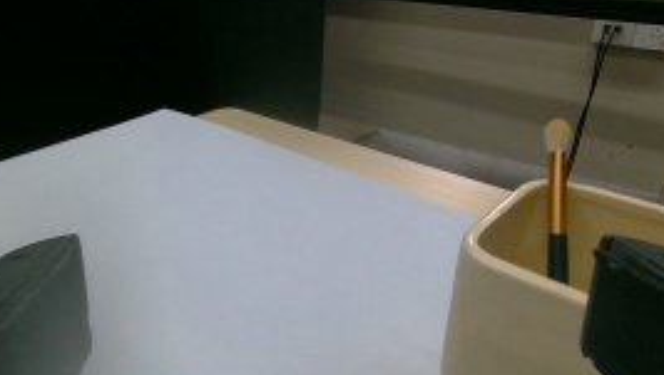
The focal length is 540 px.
| closest between the point at x=287, y=182 and the point at x=543, y=150 | the point at x=287, y=182 |
| camera depth of the gold-and-black handle | 23.5 cm |
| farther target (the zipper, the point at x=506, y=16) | not in the image |
| lens-to-point at x=409, y=214 distance | 44.1 cm |
